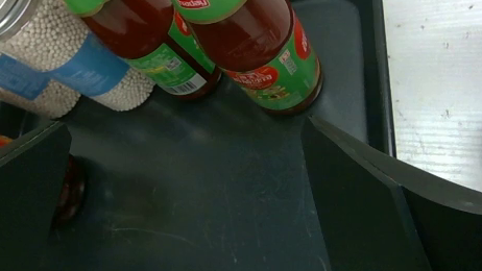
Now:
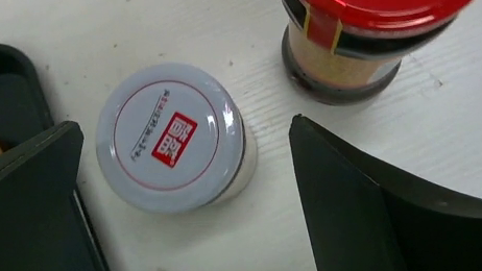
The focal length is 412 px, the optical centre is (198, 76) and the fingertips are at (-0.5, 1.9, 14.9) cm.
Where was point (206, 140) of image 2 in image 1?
out of view
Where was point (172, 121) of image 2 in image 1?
out of view
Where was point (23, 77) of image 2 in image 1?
[355, 6]
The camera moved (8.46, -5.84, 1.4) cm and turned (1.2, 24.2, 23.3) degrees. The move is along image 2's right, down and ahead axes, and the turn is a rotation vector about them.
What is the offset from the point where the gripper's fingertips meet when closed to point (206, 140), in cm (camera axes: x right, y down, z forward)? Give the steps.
Match in image 1: out of view, so can't triangulate
Depth ≈ 16.3 cm
Right of the camera = (x - centre x) * depth / focal length = (206 - 198) * 16.3 / 412 = 0.3 cm
Down from the camera = (y - centre y) * depth / focal length = (140 - 76) * 16.3 / 412 = 2.5 cm
Offset = (right, down, depth) - fingertips = (0.3, 2.5, 16.3) - (-0.5, 1.9, 14.9) = (0.8, 0.6, 1.4) cm
Would the fingertips close on that exact spot? maybe
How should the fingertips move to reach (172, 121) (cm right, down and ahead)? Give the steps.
Match in image 1: out of view, so can't triangulate
Depth ≈ 16.8 cm
Right of the camera = (x - centre x) * depth / focal length = (172 - 198) * 16.8 / 412 = -1.1 cm
Down from the camera = (y - centre y) * depth / focal length = (121 - 76) * 16.8 / 412 = 1.8 cm
Offset = (right, down, depth) - fingertips = (-1.1, 1.8, 16.8) - (-0.5, 1.9, 14.9) = (-0.6, -0.1, 1.9) cm
Would the fingertips close on that exact spot? maybe
